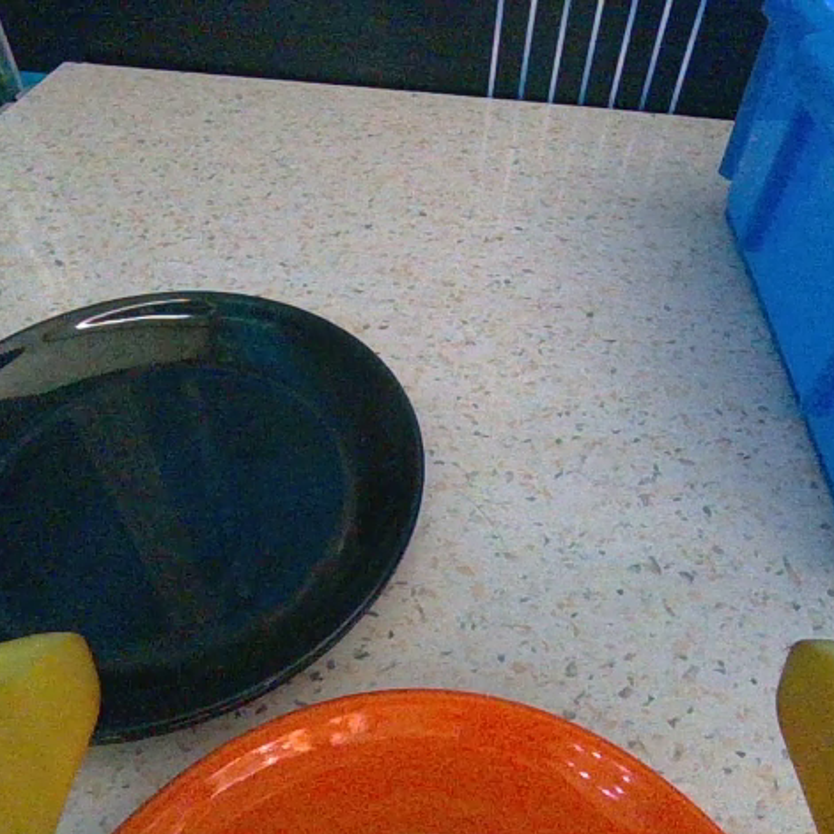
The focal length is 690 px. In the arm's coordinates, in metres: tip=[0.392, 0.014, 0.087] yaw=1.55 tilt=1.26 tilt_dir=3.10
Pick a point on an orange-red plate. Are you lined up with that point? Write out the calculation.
Orange-red plate: pixel (425, 778)
Spot straight below the gripper: (411, 818)
Gap right in the image ≈ 0.003 m
Gap up in the image ≈ 0.007 m
Image right, in the arm's axes = (cos(yaw), sin(yaw)) = (cos(1.55), sin(1.55)) = (0.021, 1.000)
Image up, in the arm's axes = (-sin(yaw), cos(yaw)) = (-1.000, 0.021)
Move = gap right * image right + gap up * image up = 0.003 * (0.021, 1.000) + 0.007 * (-1.000, 0.021) = (-0.007, 0.003) m
Goal = tip + move = (0.392, 0.014) + (-0.007, 0.003) = (0.385, 0.017) m
Distance to move = sqrt((-0.007)^2 + 0.003^2) = 0.008 m
Lined up (within 0.02 m)? 0.008 < 0.02, so yes
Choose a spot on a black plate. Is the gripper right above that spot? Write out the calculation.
Black plate: pixel (124, 496)
Spot straight below the gripper: (411, 818)
Gap right in the image ≈ -0.086 m
Gap up in the image ≈ 0.083 m
Image right, in the arm's axes = (cos(yaw), sin(yaw)) = (cos(1.55), sin(1.55)) = (0.021, 1.000)
Image up, in the arm's axes = (-sin(yaw), cos(yaw)) = (-1.000, 0.021)
Move = gap right * image right + gap up * image up = -0.086 * (0.021, 1.000) + 0.083 * (-1.000, 0.021) = (-0.085, -0.084) m
Goal = tip + move = (0.392, 0.014) + (-0.085, -0.084) = (0.307, -0.070) m
Distance to move = sqrt((-0.085)^2 + (-0.084)^2) = 0.120 m
Lined up (within 0.02 m)? 0.120 >= 0.02, so no
